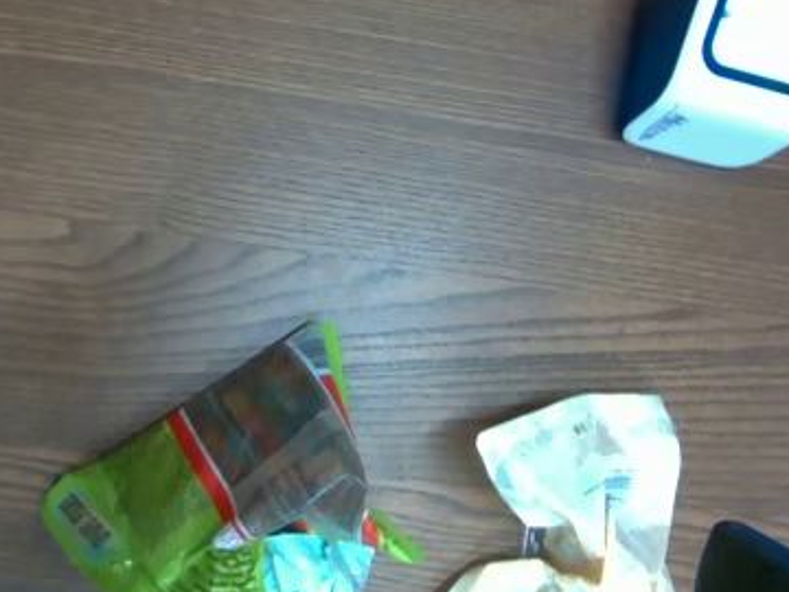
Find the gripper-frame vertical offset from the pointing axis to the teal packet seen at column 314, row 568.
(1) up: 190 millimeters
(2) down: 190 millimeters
2
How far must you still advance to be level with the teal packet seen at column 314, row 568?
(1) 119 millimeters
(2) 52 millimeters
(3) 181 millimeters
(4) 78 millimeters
3
